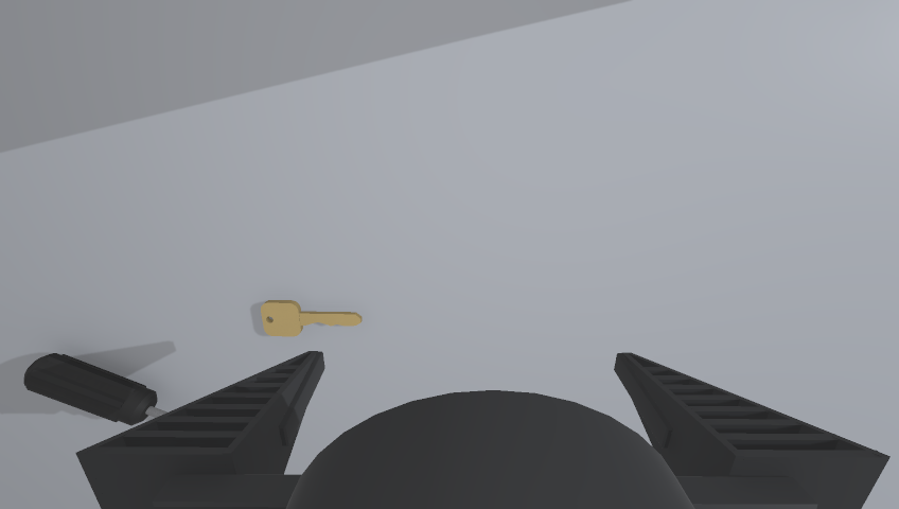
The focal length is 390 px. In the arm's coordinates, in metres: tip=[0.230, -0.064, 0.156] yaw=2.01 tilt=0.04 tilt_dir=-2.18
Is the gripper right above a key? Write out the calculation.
Key: at (296, 318)
Going straight down, the gripper lands at: (464, 252)
Error right in the picture ~ -0.092 m
Error up in the picture ~ -0.038 m
Picture right, in the arm's axes = (cos(yaw), sin(yaw)) = (cos(2.01), sin(2.01)) = (-0.425, 0.905)
Picture up, in the arm's axes = (-sin(yaw), cos(yaw)) = (-0.905, -0.425)
Move = error right * picture right + error up * picture up = -0.092 * (-0.425, 0.905) + (-0.038) * (-0.905, -0.425) = (0.073, -0.067) m
New position = tip + move = (0.230, -0.064) + (0.073, -0.067) = (0.303, -0.131) m
Length of the move = sqrt(0.073**2 + (-0.067)**2) = 0.099 m
Lined up (within 0.02 m)? 0.099 >= 0.02, so no
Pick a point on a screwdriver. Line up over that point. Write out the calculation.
Screwdriver: at (91, 389)
Going straight down, the gripper lands at: (464, 252)
Error right in the picture ~ -0.205 m
Error up in the picture ~ -0.076 m
Picture right, in the arm's axes = (cos(yaw), sin(yaw)) = (cos(2.01), sin(2.01)) = (-0.425, 0.905)
Picture up, in the arm's axes = (-sin(yaw), cos(yaw)) = (-0.905, -0.425)
Move = error right * picture right + error up * picture up = -0.205 * (-0.425, 0.905) + (-0.076) * (-0.905, -0.425) = (0.156, -0.153) m
New position = tip + move = (0.230, -0.064) + (0.156, -0.153) = (0.386, -0.217) m
Length of the move = sqrt(0.156**2 + (-0.153)**2) = 0.219 m
Lined up to begin with (within 0.02 m)? 0.219 >= 0.02, so no
